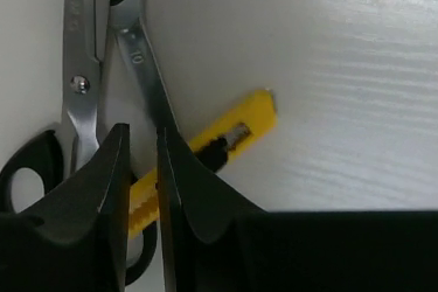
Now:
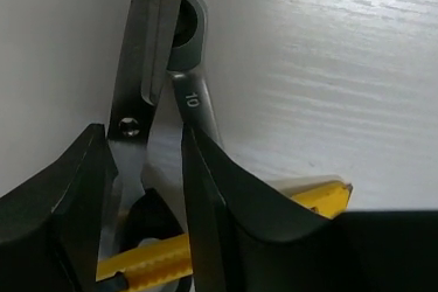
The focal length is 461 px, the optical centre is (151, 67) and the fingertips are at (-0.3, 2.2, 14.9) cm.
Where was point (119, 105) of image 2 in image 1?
[69, 67]
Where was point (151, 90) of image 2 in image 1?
[95, 49]
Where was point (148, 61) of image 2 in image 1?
[89, 23]
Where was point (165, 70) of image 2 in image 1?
[106, 28]
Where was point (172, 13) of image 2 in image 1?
out of view
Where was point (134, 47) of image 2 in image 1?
[75, 12]
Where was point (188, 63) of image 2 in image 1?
[128, 22]
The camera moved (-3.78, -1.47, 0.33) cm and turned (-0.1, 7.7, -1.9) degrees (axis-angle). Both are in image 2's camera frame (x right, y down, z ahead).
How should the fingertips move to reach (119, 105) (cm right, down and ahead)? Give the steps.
In image 1: (69, 67)
Lens distortion: small
Without the rotation = (69, 67) rotated by (0.1, -7.7, 1.9) degrees = (3, 62)
Shift in x = 3 - 119 = -116 px
Pixels from centre = 3 - 151 = -148 px
Depth = (focal length * move right - pixels from centre * move ahead) / shift = (461 * (-3.78) - (-148) * 0.33) / (-116) = (-1742.58 - (-48.84)) / (-116) = -1693.74 / (-116) = 14.6 cm
Right of the camera = (x - centre x) * depth / focal length = (119 - 151) * 14.6 / 461 = -1.0 cm
Down from the camera = (y - centre y) * depth / focal length = (105 - 67) * 14.6 / 461 = 1.2 cm
From the fingertips = (right, down, depth) - fingertips = (-1.0, 1.2, 14.6) - (-0.3, 2.2, 14.9) = (-0.7, -1.0, -0.3) cm
If I closed now, would that point be between the fingertips? maybe
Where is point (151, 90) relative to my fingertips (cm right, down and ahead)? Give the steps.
In image 1: (95, 49)
Lens distortion: small
Without the rotation = (95, 49) rotated by (0.1, -7.7, 1.9) degrees = (31, 45)
Shift in x = 31 - 151 = -120 px
Pixels from centre = 31 - 151 = -120 px
Depth = (focal length * move right - pixels from centre * move ahead) / shift = (461 * (-3.78) - (-120) * 0.33) / (-120) = (-1742.58 - (-39.6)) / (-120) = -1702.98 / (-120) = 14.2 cm
Right of the camera = (x - centre x) * depth / focal length = (151 - 151) * 14.2 / 461 = 0.0 cm
Down from the camera = (y - centre y) * depth / focal length = (90 - 67) * 14.2 / 461 = 0.7 cm
From the fingertips = (right, down, depth) - fingertips = (0.0, 0.7, 14.2) - (-0.3, 2.2, 14.9) = (0.3, -1.5, -0.7) cm
If I closed now, would that point be between the fingertips? maybe
